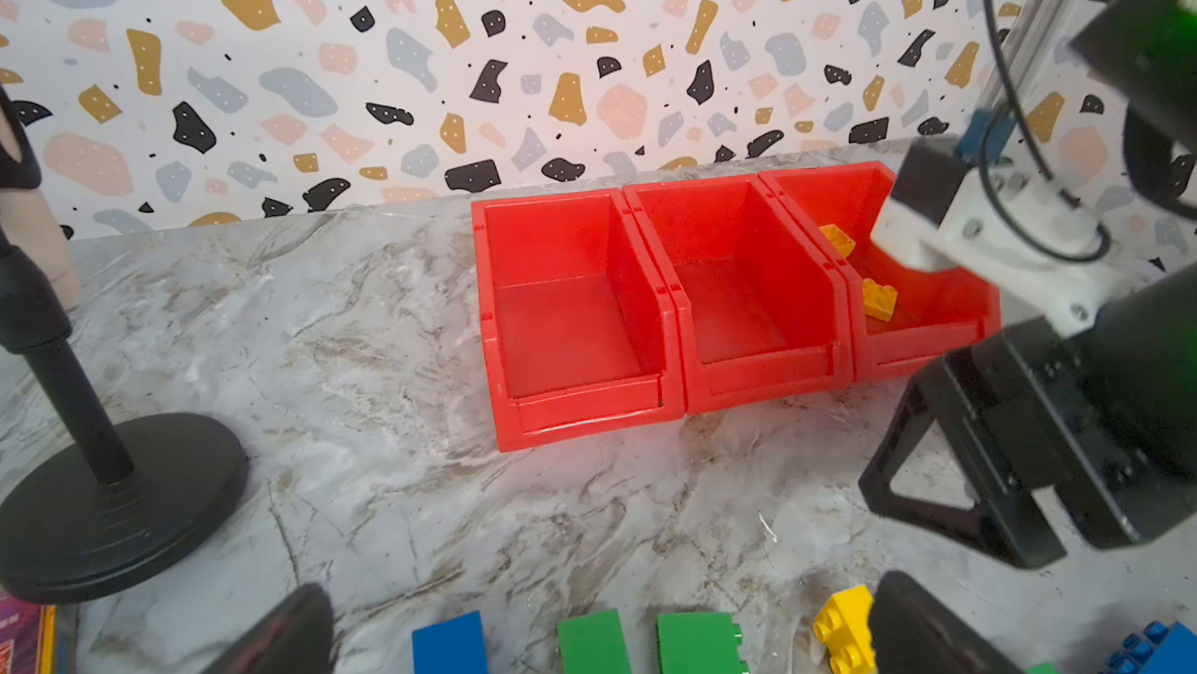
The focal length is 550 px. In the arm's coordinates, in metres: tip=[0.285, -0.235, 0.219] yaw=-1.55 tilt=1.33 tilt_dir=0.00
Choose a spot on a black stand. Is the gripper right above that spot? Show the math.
Black stand: at (125, 503)
Going straight down, the gripper lands: below the image
Error right in the image ≈ -0.241 m
Error up in the image ≈ 0.123 m
Image right, in the arm's axes = (cos(yaw), sin(yaw)) = (cos(-1.55), sin(-1.55)) = (0.021, -1.000)
Image up, in the arm's axes = (-sin(yaw), cos(yaw)) = (1.000, 0.021)
Move = error right × image right + error up × image up = -0.241 × (0.021, -1.000) + 0.123 × (1.000, 0.021) = (0.118, 0.244) m
Goal = tip + move = (0.285, -0.235) + (0.118, 0.244) = (0.403, 0.009) m
Distance to move = √(0.118² + 0.244²) = 0.271 m
Lined up (within 0.02 m)? 0.271 ≥ 0.02, so no
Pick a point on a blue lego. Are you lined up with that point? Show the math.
Blue lego: at (449, 645)
Going straight down, the gripper lands: below the image
Error right in the image ≈ -0.057 m
Error up in the image ≈ 0.058 m
Image right, in the arm's axes = (cos(yaw), sin(yaw)) = (cos(-1.55), sin(-1.55)) = (0.021, -1.000)
Image up, in the arm's axes = (-sin(yaw), cos(yaw)) = (1.000, 0.021)
Move = error right × image right + error up × image up = -0.057 × (0.021, -1.000) + 0.058 × (1.000, 0.021) = (0.057, 0.058) m
Goal = tip + move = (0.285, -0.235) + (0.057, 0.058) = (0.342, -0.177) m
Distance to move = √(0.057² + 0.058²) = 0.081 m
Lined up (within 0.02 m)? 0.081 ≥ 0.02, so no
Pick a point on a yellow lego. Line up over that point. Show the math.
Yellow lego: at (845, 617)
Going straight down, the gripper lands: below the image
Error right in the image ≈ 0.132 m
Error up in the image ≈ 0.069 m
Image right, in the arm's axes = (cos(yaw), sin(yaw)) = (cos(-1.55), sin(-1.55)) = (0.021, -1.000)
Image up, in the arm's axes = (-sin(yaw), cos(yaw)) = (1.000, 0.021)
Move = error right × image right + error up × image up = 0.132 × (0.021, -1.000) + 0.069 × (1.000, 0.021) = (0.072, -0.131) m
Goal = tip + move = (0.285, -0.235) + (0.072, -0.131) = (0.357, -0.366) m
Distance to move = √(0.072² + (-0.131)²) = 0.149 m
Lined up before moving (within 0.02 m)? 0.149 ≥ 0.02, so no
